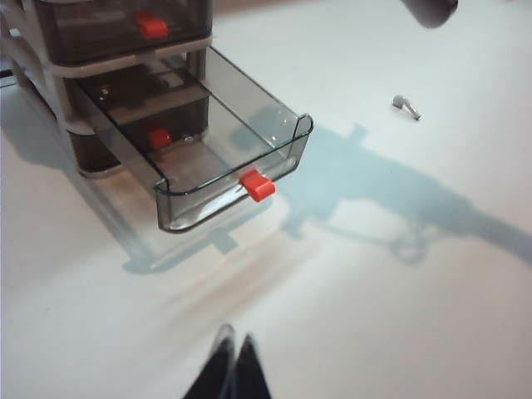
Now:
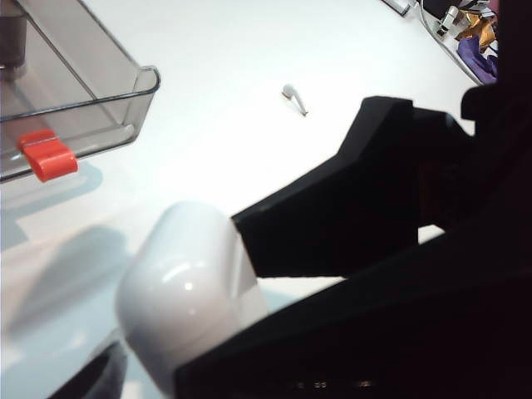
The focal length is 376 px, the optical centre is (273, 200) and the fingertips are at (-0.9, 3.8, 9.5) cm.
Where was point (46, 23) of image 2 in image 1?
[222, 95]
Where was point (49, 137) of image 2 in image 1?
[256, 173]
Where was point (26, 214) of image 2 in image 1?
[232, 229]
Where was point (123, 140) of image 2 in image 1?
[290, 169]
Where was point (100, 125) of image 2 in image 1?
[275, 160]
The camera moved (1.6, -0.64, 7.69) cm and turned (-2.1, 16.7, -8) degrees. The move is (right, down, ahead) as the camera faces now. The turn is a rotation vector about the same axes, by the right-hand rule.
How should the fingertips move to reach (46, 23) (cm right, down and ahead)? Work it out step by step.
In image 1: (222, 95)
Lens distortion: small
With the camera's turn undone = (222, 95) rotated by (2.1, -16.7, 8) degrees = (120, 56)
Parallax in x = 120 - 46 = 74 px
Pixels from centre = 120 - 273 = -153 px
Depth = (focal length * move right - pixels from centre * move ahead) / parallax = (376 * 1.6 - (-153) * 7.69) / 74 = (601.6 - (-1176.57)) / 74 = 1778.17 / 74 = 24.0 cm
Right of the camera = (x - centre x) * depth / focal length = (46 - 273) * 24.0 / 376 = -14.5 cm
Down from the camera = (y - centre y) * depth / focal length = (23 - 200) * 24.0 / 376 = -11.3 cm
Offset = (right, down, depth) - fingertips = (-14.5, -11.3, 24.0) - (-0.9, 3.8, 9.5) = (-13.6, -15.1, 14.5) cm
Between the fingers? no
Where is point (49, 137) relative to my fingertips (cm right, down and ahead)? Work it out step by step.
In image 1: (256, 173)
Lens distortion: small
With the camera's turn undone = (256, 173) rotated by (2.1, -16.7, 8) degrees = (147, 147)
Parallax in x = 147 - 49 = 98 px
Pixels from centre = 147 - 273 = -126 px
Depth = (focal length * move right - pixels from centre * move ahead) / parallax = (376 * 1.6 - (-126) * 7.69) / 98 = (601.6 - (-968.94)) / 98 = 1570.54 / 98 = 16.0 cm
Right of the camera = (x - centre x) * depth / focal length = (49 - 273) * 16.0 / 376 = -9.5 cm
Down from the camera = (y - centre y) * depth / focal length = (137 - 200) * 16.0 / 376 = -2.7 cm
Offset = (right, down, depth) - fingertips = (-9.5, -2.7, 16.0) - (-0.9, 3.8, 9.5) = (-8.6, -6.5, 6.5) cm
Between the fingers? no
